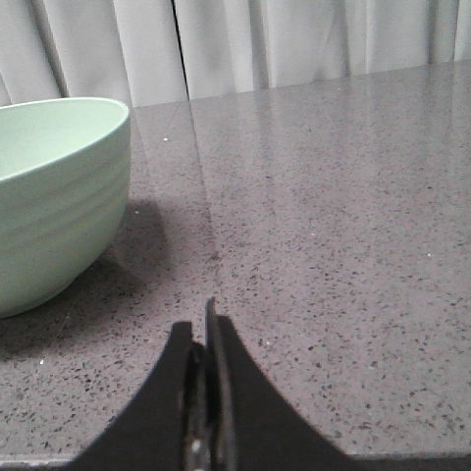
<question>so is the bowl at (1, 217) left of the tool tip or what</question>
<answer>Yes.</answer>
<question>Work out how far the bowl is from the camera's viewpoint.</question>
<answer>Approximately 22 cm.</answer>
